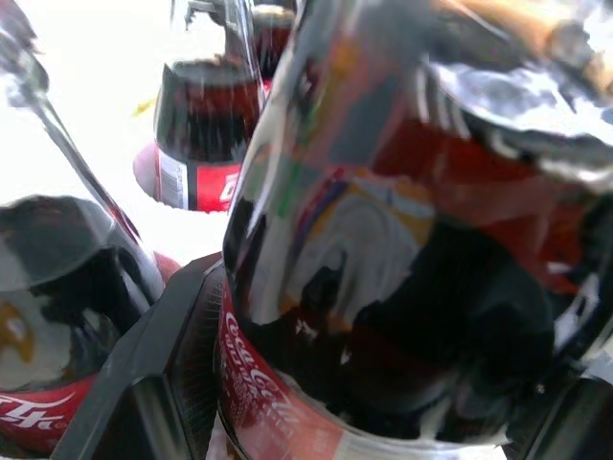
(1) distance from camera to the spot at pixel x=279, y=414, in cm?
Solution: approximately 6.1 cm
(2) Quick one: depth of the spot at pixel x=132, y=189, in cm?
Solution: approximately 16.7 cm
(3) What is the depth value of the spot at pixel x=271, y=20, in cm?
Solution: approximately 20.1 cm
